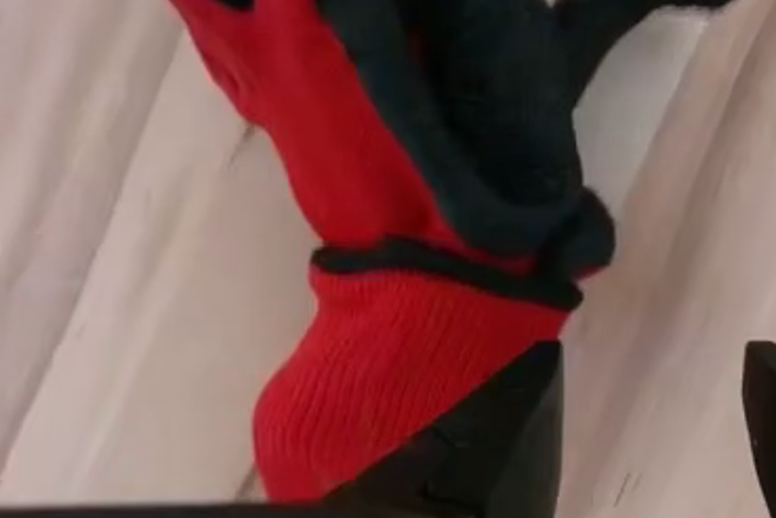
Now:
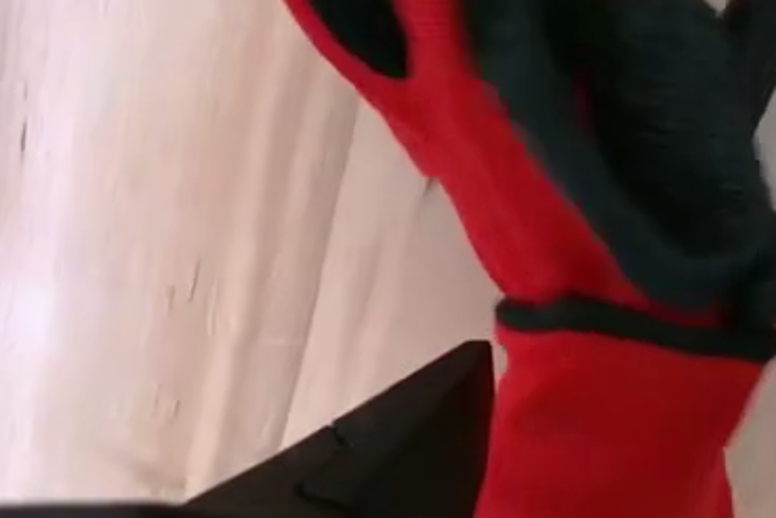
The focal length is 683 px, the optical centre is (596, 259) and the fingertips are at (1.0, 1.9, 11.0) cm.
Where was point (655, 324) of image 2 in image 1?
[472, 269]
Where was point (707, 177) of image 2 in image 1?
[529, 141]
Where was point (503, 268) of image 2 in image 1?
[326, 213]
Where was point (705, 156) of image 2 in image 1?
[529, 123]
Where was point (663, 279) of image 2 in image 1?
[485, 224]
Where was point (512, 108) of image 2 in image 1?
[353, 53]
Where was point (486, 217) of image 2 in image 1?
[313, 161]
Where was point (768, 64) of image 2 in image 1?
[587, 57]
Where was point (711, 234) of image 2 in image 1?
[529, 190]
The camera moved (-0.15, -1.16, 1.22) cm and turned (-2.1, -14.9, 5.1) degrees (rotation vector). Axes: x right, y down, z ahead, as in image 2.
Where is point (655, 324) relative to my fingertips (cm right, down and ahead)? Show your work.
Same point in image 1: (472, 269)
Lens distortion: small
Corrected for the turn = (472, 269) rotated by (2.1, 14.9, -5.1) degrees = (651, 247)
Parallax in y = 247 - 324 = -77 px
Pixels from centre = 247 - 259 = -12 px
Depth = (focal length * move down - pixels from centre * move ahead) / parallax = (683 * (-1.16) - (-12) * 1.22) / (-77) = (-792.28 - (-14.64)) / (-77) = -777.64 / (-77) = 10.1 cm
Right of the camera = (x - centre x) * depth / focal length = (655 - 596) * 10.1 / 683 = 0.9 cm
Down from the camera = (y - centre y) * depth / focal length = (324 - 259) * 10.1 / 683 = 1.0 cm
Offset = (right, down, depth) - fingertips = (0.9, 1.0, 10.1) - (1.0, 1.9, 11.0) = (-0.1, -0.9, -0.9) cm
Between the fingers? maybe
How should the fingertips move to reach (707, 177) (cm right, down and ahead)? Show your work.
Same point in image 1: (529, 141)
Lens distortion: small
Corrected for the turn = (529, 141) rotated by (2.1, 14.9, -5.1) degrees = (696, 113)
Parallax in y = 113 - 177 = -64 px
Pixels from centre = 113 - 259 = -146 px
Depth = (focal length * move down - pixels from centre * move ahead) / parallax = (683 * (-1.16) - (-146) * 1.22) / (-64) = (-792.28 - (-178.12)) / (-64) = -614.16 / (-64) = 9.6 cm
Right of the camera = (x - centre x) * depth / focal length = (707 - 596) * 9.6 / 683 = 1.6 cm
Down from the camera = (y - centre y) * depth / focal length = (177 - 259) * 9.6 / 683 = -1.2 cm
Offset = (right, down, depth) - fingertips = (1.6, -1.2, 9.6) - (1.0, 1.9, 11.0) = (0.6, -3.1, -1.4) cm
Between the fingers? no
